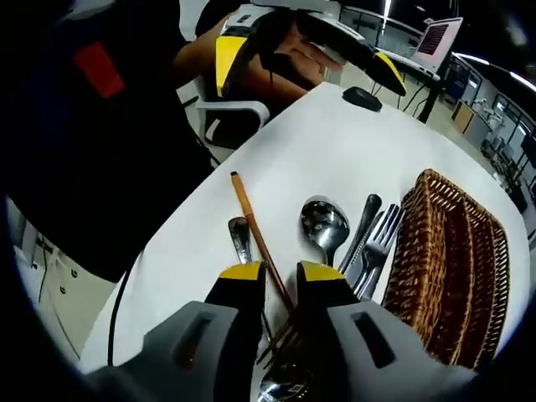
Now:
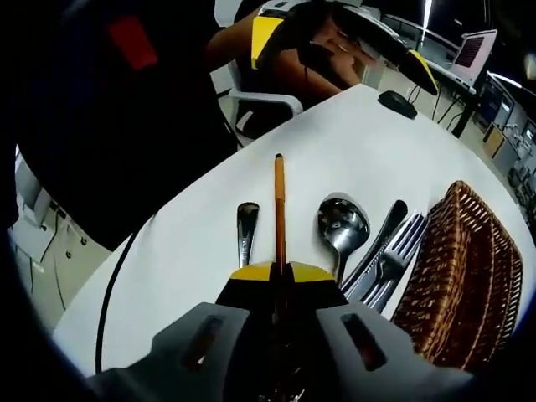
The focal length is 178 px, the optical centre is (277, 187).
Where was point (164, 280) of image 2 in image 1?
[171, 302]
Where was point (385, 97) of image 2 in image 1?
[349, 94]
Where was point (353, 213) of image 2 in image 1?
[331, 213]
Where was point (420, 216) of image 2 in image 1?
[395, 206]
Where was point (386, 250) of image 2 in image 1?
[368, 242]
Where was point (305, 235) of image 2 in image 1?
[292, 239]
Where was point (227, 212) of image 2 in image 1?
[216, 228]
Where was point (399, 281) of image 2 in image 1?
[383, 267]
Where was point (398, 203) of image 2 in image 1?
[371, 197]
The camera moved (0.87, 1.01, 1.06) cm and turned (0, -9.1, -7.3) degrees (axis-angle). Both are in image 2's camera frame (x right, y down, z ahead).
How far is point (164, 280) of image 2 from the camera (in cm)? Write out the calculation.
Same point in image 1: (171, 302)
Lens distortion: too large to triangulate
Estimated depth ≈ 10.6 cm
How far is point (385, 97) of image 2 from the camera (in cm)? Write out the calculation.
Same point in image 1: (349, 94)
Lens distortion: too large to triangulate
Estimated depth ≈ 31.1 cm
